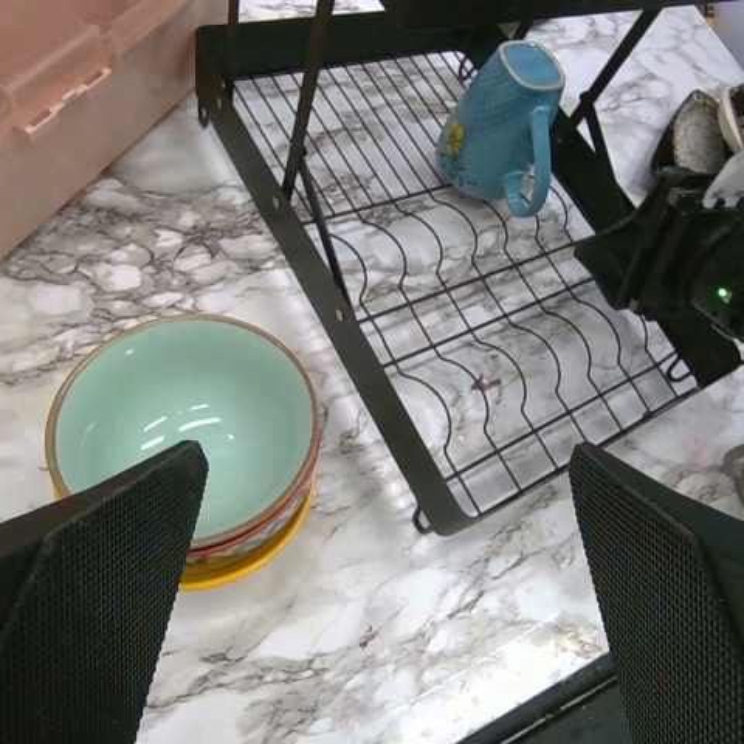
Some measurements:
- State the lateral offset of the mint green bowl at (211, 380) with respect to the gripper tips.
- Close to 96 mm to the left.
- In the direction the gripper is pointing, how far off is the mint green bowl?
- Estimated 116 mm.
